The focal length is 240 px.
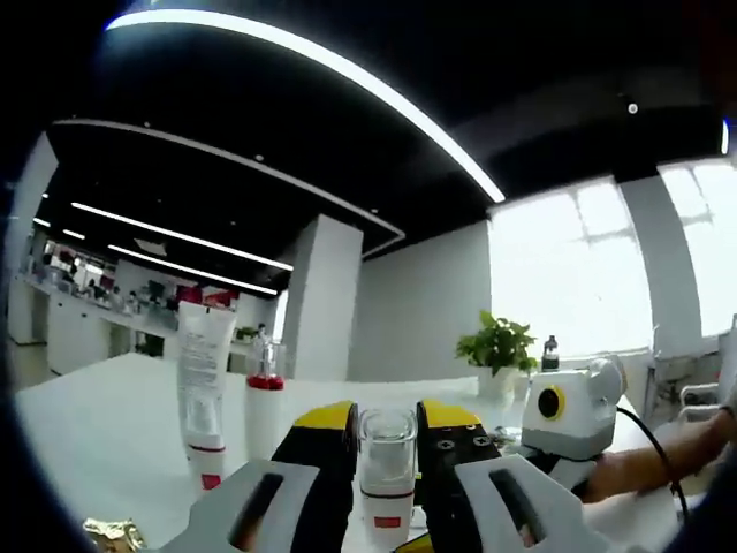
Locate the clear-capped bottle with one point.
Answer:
(387, 472)

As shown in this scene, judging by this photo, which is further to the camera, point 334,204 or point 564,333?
point 334,204

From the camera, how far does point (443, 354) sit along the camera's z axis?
268.4 centimetres

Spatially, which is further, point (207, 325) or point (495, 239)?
point (495, 239)

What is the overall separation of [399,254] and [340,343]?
163.5cm

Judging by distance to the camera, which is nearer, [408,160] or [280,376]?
[280,376]

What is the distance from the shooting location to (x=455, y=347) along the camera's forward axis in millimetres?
2601

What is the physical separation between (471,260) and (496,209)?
2.422 ft

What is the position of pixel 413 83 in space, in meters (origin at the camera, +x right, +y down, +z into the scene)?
(0.273, -1.694, 1.441)

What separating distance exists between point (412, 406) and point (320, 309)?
227.1 centimetres

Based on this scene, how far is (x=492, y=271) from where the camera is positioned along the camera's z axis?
250.7cm

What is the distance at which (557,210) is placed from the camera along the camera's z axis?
2.030 metres

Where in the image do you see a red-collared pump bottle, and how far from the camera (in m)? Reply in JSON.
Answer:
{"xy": [264, 403], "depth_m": 0.199}

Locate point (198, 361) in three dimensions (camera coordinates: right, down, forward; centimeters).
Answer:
(-16.7, 6.4, 17.3)

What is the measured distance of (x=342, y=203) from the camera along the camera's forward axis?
2859mm

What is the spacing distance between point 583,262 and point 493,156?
139.3 centimetres

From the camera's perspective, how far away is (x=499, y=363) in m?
0.877

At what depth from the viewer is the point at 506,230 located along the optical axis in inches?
97.63

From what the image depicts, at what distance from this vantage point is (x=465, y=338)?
3.435 ft
